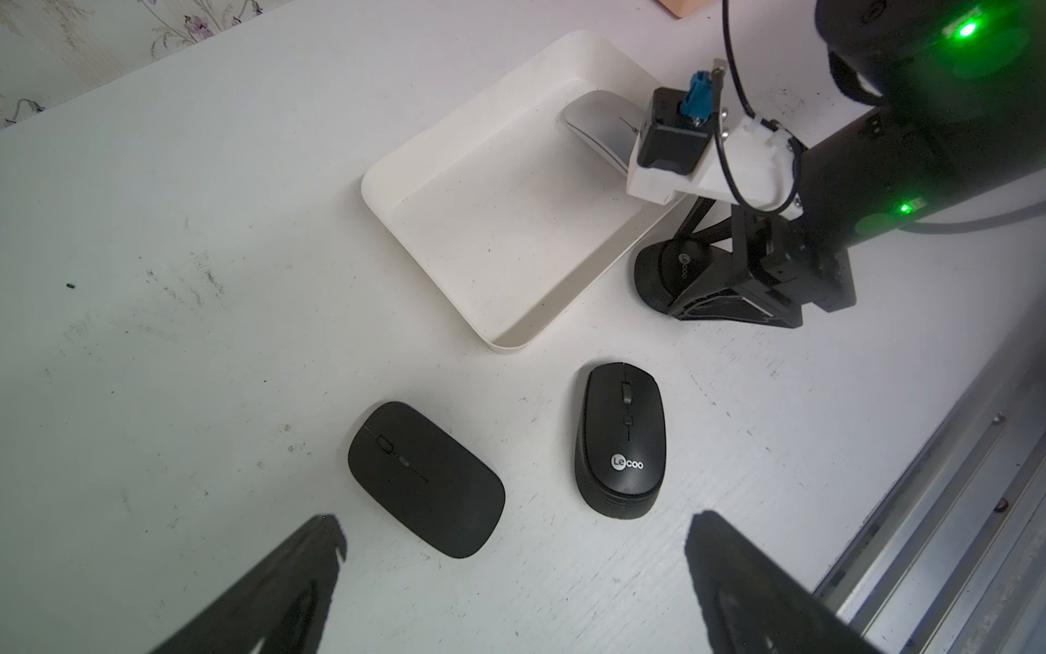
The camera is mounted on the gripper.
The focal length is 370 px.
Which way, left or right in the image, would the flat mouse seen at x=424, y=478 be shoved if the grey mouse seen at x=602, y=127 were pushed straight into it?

left

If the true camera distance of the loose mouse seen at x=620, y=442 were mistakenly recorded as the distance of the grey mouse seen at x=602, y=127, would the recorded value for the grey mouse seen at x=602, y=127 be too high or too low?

too low

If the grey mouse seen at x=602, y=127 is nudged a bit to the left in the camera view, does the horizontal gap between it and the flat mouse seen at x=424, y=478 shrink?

yes

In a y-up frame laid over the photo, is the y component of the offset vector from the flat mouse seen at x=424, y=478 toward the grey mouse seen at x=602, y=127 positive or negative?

positive

